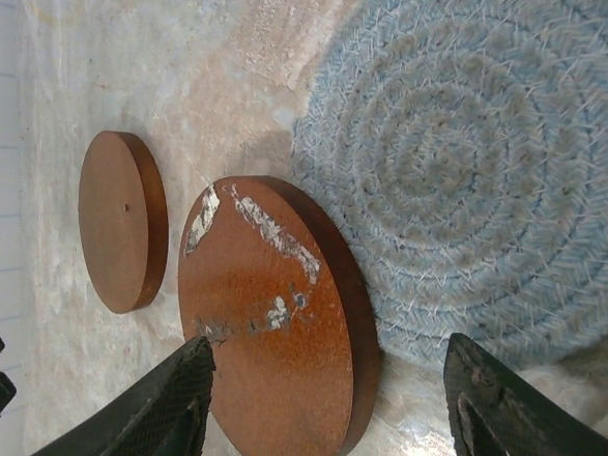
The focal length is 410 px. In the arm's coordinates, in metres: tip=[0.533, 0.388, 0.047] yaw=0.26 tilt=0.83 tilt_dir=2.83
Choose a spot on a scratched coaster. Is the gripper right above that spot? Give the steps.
Scratched coaster: pixel (280, 321)
Going straight down, the gripper lands at: (393, 327)
Offset right in the image ≈ -0.036 m
Offset up in the image ≈ -0.004 m
Image right, in the arm's axes = (cos(yaw), sin(yaw)) = (cos(0.26), sin(0.26)) = (0.966, 0.257)
Image up, in the arm's axes = (-sin(yaw), cos(yaw)) = (-0.257, 0.966)
Move = offset right * image right + offset up * image up = -0.036 * (0.966, 0.257) + (-0.004) * (-0.257, 0.966) = (-0.034, -0.013) m
Target = tip + move = (0.533, 0.388) + (-0.034, -0.013) = (0.499, 0.375) m
Distance to move = sqrt((-0.034)^2 + (-0.013)^2) = 0.036 m
Lined up (within 0.02 m)? 0.036 >= 0.02, so no
